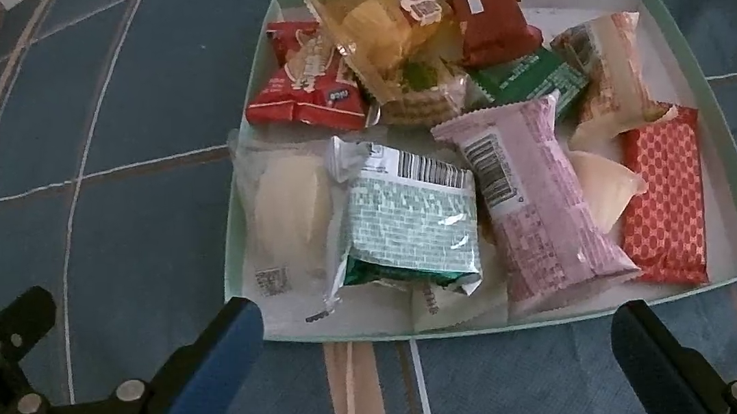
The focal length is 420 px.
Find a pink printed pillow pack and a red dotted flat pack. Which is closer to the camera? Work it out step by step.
Pink printed pillow pack: at (536, 202), depth ≈ 17.6 cm
Red dotted flat pack: at (666, 209), depth ≈ 21.9 cm
Depths: 17.6 < 21.9
Closer: pink printed pillow pack
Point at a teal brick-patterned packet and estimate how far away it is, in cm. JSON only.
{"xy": [413, 230], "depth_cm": 17.0}
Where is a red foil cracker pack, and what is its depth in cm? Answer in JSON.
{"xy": [307, 79], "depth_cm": 22.8}
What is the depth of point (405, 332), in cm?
20.0
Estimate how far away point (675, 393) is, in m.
0.067
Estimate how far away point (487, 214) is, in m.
0.203
